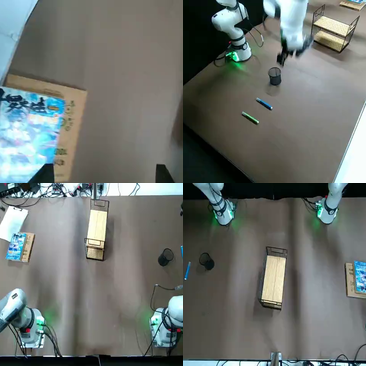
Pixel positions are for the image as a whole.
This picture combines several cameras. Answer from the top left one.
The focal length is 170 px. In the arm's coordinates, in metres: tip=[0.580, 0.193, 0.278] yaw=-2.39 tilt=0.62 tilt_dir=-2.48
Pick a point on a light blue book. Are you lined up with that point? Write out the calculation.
Light blue book: at (17, 134)
Going straight down, the gripper lands at: (43, 117)
Error right in the image ≈ -0.050 m
Error up in the image ≈ -0.029 m
Image right, in the arm's axes = (cos(yaw), sin(yaw)) = (cos(-2.39), sin(-2.39)) = (-0.731, -0.683)
Image up, in the arm's axes = (-sin(yaw), cos(yaw)) = (0.683, -0.731)
Move = error right × image right + error up × image up = -0.050 × (-0.731, -0.683) + (-0.029) × (0.683, -0.731) = (0.017, 0.055) m
Goal = tip + move = (0.580, 0.193) + (0.017, 0.055) = (0.597, 0.248) m
Distance to move = √(0.017² + 0.055²) = 0.058 m
Lined up (within 0.02 m)? 0.058 ≥ 0.02, so no
